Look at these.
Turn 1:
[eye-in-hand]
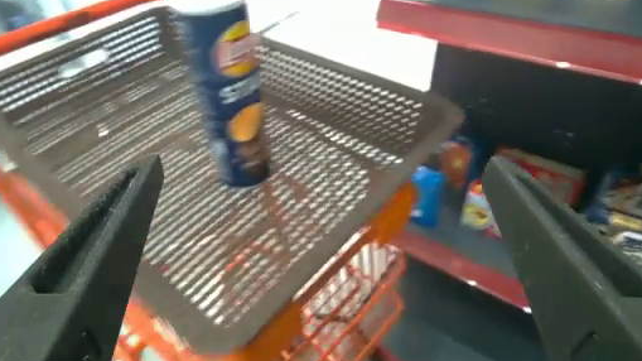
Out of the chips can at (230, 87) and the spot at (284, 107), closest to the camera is the chips can at (230, 87).
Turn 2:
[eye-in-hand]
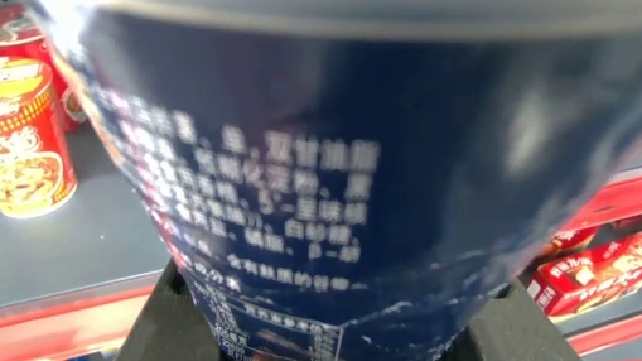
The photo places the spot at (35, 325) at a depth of 24.9 centimeters.
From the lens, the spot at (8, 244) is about 29.7 centimeters away.
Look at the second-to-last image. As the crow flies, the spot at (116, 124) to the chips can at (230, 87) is 25.1 centimeters.
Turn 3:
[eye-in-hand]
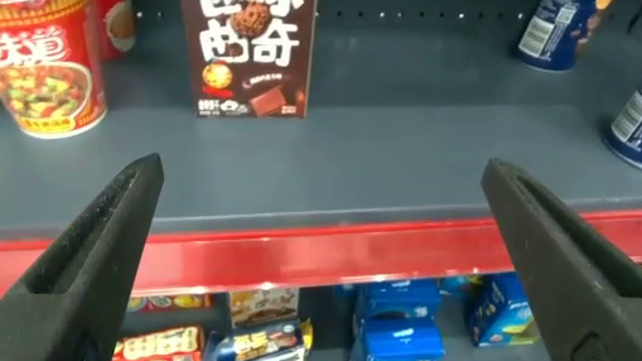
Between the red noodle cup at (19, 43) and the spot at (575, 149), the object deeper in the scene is the spot at (575, 149).
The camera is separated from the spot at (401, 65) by 40.8 centimeters.
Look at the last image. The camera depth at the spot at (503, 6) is 50.5 centimeters.
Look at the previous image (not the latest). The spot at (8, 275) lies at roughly 27.7 centimeters from the camera.
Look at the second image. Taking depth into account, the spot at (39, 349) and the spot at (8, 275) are 6.1 centimeters apart.
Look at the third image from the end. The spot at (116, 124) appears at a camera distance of 54.9 centimeters.
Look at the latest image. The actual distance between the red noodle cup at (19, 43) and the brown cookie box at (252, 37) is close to 14.2 centimeters.
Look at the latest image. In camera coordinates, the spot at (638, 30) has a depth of 57.2 centimeters.
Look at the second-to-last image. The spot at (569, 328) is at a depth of 72.9 centimeters.
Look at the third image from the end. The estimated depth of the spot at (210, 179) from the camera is 47.9 centimeters.
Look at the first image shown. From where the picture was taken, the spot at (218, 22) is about 34.5 centimeters away.
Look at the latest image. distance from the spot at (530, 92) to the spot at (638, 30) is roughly 29.8 centimeters
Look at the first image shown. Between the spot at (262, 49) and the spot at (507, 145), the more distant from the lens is the spot at (507, 145).
